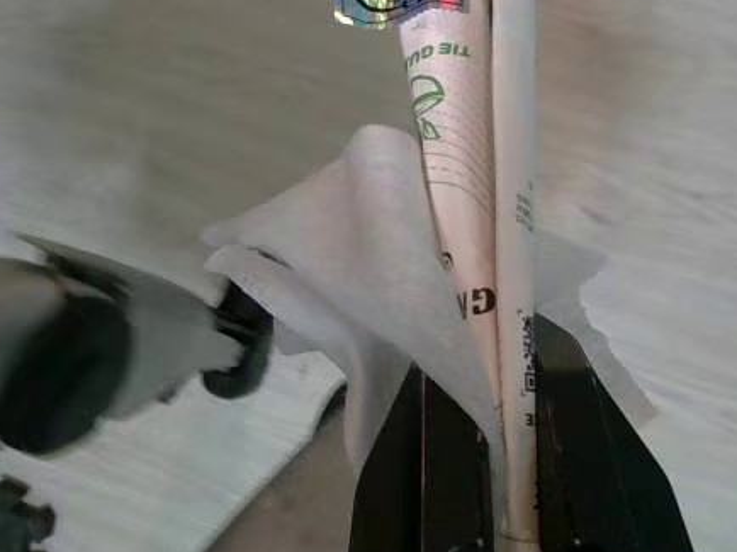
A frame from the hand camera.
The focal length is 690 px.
distance from pixel (478, 416) to the flattened paper packet @ (471, 160) is roughly 3.4 centimetres
distance from the white tissue @ (376, 294) to pixel (668, 523) is roughly 4.2 centimetres
distance from pixel (145, 513) to pixel (121, 540) is roughly 4.1 centimetres
distance from pixel (467, 349) to pixel (564, 58) is roughly 53.3 centimetres
